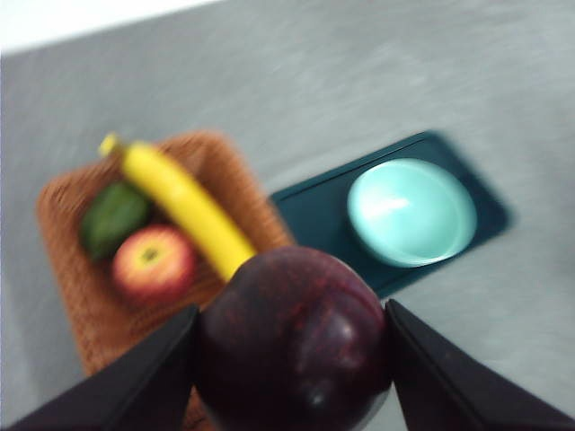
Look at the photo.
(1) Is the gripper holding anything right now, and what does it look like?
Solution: Yes, a round, dark purple fruit-like object
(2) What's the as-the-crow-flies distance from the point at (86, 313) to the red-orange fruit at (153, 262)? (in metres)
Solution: ~0.069 m
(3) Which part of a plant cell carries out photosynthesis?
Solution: The chloroplast
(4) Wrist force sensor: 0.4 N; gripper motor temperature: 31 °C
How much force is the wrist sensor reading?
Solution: The wrist force sensor reads 0.4 N.
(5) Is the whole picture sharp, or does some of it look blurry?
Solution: Some of it is blurry, especially the background
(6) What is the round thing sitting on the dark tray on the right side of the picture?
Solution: A light teal bowl
